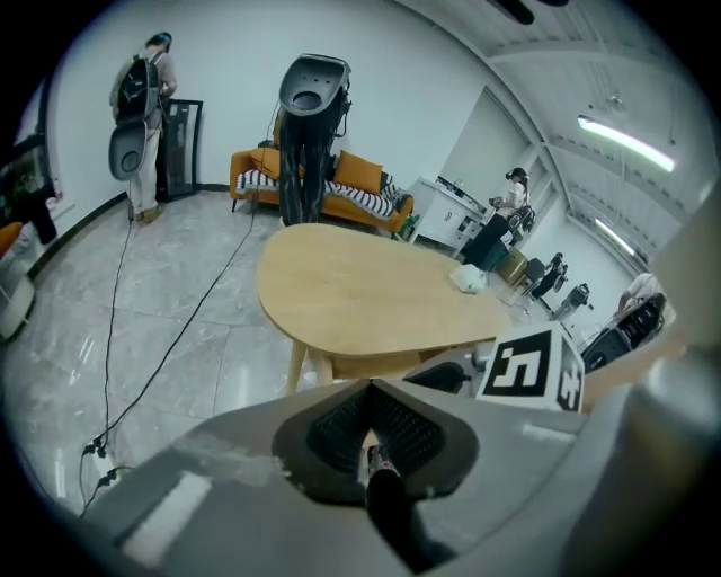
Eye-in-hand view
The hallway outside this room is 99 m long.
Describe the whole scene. A fisheye view shows a bright room with white walls and a shiny grey tiled floor, with a light wooden table in front of the gripper. Behind the table is an orange sofa with cushions and striped fabric, and a person wearing a backpack stands at the left facing away. More people and equipment are on the right, under long ceiling lights.
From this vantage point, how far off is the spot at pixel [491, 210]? 2.63 m
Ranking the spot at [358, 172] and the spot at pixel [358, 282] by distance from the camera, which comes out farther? the spot at [358, 172]
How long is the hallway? 99 m
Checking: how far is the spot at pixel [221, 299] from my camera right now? 0.70 m
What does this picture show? A gripper's fisheye view of a wooden table in a bright room with an orange sofa and several people working in the background.
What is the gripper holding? A dark, slender object
